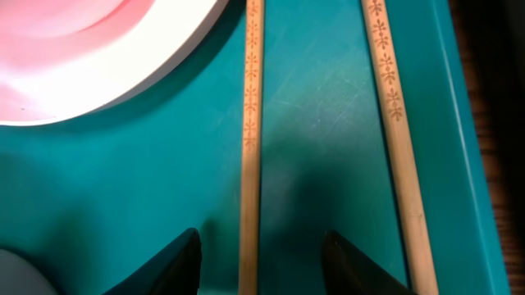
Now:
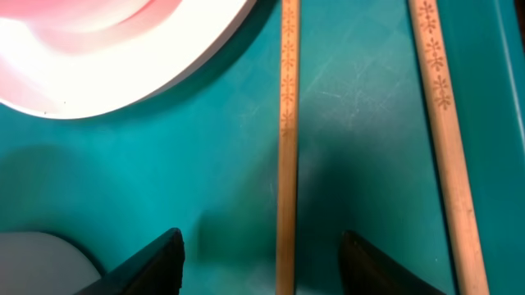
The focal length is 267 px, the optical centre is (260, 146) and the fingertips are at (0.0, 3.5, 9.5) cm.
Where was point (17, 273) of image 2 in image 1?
out of view
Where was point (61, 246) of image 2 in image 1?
[22, 266]
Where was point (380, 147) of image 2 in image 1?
[341, 157]
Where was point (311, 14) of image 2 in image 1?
[274, 28]
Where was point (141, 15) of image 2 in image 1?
[114, 18]
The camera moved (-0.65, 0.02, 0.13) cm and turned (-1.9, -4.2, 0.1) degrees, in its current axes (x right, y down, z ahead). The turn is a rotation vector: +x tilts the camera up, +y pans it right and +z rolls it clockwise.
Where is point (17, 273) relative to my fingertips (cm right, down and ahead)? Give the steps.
In image 1: out of view, so can't triangulate
Depth ~ 9.7 cm
Right of the camera = (x - centre x) * depth / focal length = (17 - 260) * 9.7 / 267 = -8.8 cm
Down from the camera = (y - centre y) * depth / focal length = (273 - 146) * 9.7 / 267 = 4.6 cm
From the fingertips = (right, down, depth) - fingertips = (-8.8, 4.6, 9.7) - (0.0, 3.5, 9.5) = (-8.8, 1.1, 0.2) cm
Would closing now pinch that exact spot? no
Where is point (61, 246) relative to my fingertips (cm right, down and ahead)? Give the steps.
In image 1: (22, 266)
Lens distortion: too large to triangulate
Depth ~ 12.5 cm
Right of the camera ~ -9.5 cm
Down from the camera ~ 4.7 cm
From the fingertips = (right, down, depth) - fingertips = (-9.5, 4.7, 12.5) - (0.0, 3.5, 9.5) = (-9.5, 1.2, 3.0) cm
Would closing now pinch that exact spot? no
